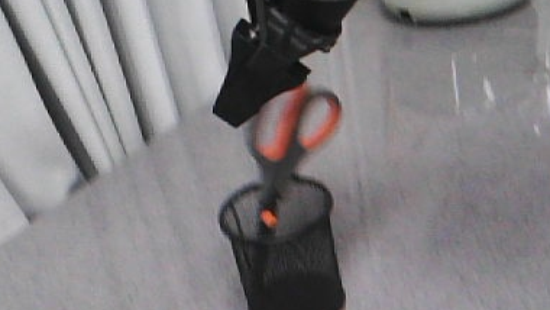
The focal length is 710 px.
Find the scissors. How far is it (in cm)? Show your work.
Location: (280, 154)
Edge pixels: (249, 128), (300, 160)
Apparent span = sqrt((300 - 249)^2 + (160 - 128)^2) = 60 px
Physical span ≈ 4.4 cm
Depth = focal length * physical span / apparent span = 710 * 4.4 / 60 = 52.1 cm
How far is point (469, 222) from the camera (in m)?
0.652
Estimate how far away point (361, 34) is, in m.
1.130
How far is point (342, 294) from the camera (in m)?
0.581
